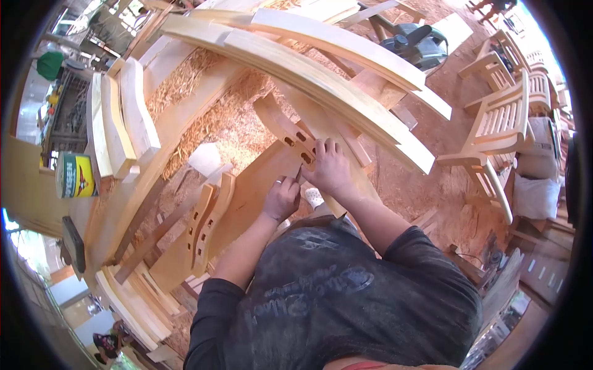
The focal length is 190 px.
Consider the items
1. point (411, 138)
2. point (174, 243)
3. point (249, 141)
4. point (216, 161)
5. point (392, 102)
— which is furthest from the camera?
point (249, 141)

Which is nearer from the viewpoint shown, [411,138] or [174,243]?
[411,138]

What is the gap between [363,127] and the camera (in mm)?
481

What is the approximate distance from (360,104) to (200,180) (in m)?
1.351

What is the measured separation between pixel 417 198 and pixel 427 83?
39.71 inches

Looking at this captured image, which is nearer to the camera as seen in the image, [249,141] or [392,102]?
[392,102]

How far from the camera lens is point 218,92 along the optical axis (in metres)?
0.493

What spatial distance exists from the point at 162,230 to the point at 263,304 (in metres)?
0.784

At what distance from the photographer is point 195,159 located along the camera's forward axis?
1110 mm

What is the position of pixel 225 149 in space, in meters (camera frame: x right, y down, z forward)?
(-0.489, -0.211, 1.278)

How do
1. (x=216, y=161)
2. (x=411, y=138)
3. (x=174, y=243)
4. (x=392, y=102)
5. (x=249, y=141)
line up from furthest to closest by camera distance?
1. (x=249, y=141)
2. (x=216, y=161)
3. (x=174, y=243)
4. (x=392, y=102)
5. (x=411, y=138)

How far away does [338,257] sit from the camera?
277 mm

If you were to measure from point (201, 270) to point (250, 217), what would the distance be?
0.969ft

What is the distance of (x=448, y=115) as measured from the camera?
0.498 metres

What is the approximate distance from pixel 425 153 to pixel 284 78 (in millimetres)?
473

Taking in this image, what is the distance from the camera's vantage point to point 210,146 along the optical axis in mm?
1231

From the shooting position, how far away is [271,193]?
50.0cm

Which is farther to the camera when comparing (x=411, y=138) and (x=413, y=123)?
(x=413, y=123)

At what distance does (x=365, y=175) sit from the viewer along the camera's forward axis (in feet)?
1.690

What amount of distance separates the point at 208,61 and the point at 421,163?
728mm

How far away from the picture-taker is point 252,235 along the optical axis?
429 millimetres

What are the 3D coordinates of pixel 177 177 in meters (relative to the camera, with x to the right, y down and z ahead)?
(-1.071, -0.017, 1.494)

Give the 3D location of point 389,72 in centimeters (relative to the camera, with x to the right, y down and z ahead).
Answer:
(28.4, -31.8, 44.9)
